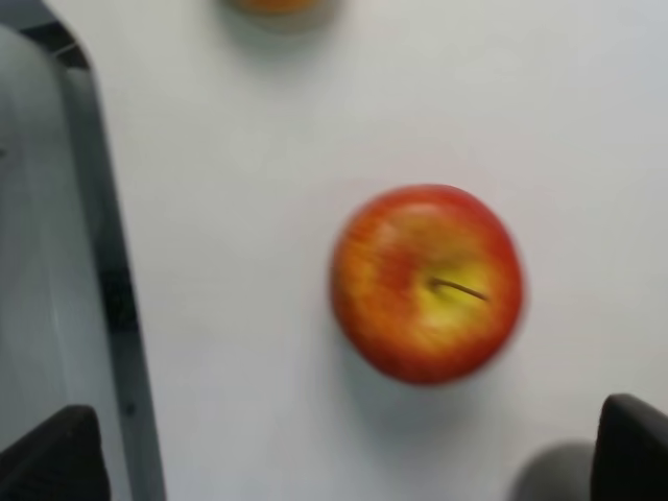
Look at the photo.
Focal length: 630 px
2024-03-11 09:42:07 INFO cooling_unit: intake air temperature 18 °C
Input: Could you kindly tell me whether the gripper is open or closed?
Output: It is open.
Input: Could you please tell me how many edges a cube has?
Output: A cube has 12 edges.
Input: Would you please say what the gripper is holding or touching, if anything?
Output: Nothing.
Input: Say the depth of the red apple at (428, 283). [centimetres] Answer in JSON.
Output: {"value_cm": 23.0}
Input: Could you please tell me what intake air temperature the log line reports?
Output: The log line reports an intake air temperature of 18 °C.
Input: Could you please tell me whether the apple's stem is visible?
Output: Yes, it is visible.
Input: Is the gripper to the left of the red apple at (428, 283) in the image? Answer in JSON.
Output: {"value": true}
